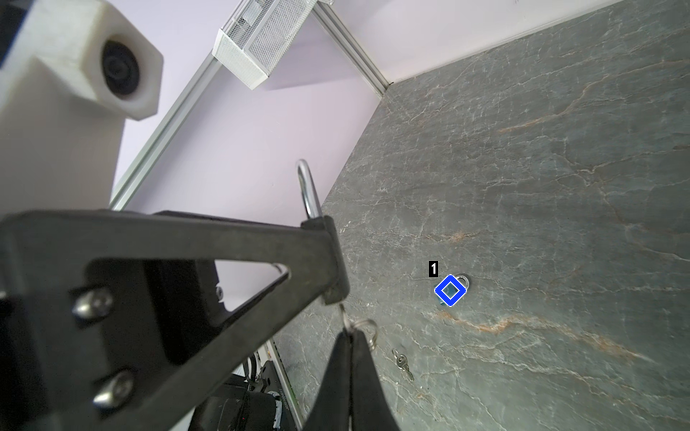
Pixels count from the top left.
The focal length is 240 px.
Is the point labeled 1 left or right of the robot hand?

Right

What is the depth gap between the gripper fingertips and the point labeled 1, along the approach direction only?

Around 16.1 centimeters

